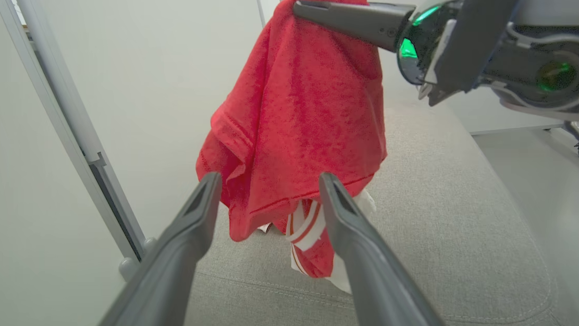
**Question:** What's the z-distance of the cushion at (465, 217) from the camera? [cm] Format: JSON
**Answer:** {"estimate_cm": 33.6}

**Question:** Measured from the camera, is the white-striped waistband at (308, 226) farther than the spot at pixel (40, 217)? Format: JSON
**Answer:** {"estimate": false}

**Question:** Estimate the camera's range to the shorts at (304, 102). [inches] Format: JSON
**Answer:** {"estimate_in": 7.3}

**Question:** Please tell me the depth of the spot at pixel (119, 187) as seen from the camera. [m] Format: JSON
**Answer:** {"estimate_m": 0.597}

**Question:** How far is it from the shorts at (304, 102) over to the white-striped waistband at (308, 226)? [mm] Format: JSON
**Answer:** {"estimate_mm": 97}

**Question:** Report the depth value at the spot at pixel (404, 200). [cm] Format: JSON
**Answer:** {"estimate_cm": 38.5}

